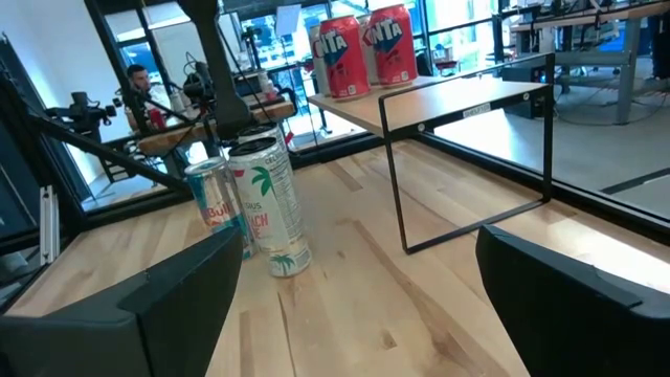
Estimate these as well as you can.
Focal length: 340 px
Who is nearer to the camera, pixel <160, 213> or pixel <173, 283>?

pixel <173, 283>

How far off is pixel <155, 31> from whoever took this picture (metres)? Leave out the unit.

1.83

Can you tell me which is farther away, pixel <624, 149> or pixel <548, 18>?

pixel <548, 18>

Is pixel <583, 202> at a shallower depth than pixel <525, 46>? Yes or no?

yes

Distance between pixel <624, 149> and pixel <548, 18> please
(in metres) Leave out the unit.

1.35

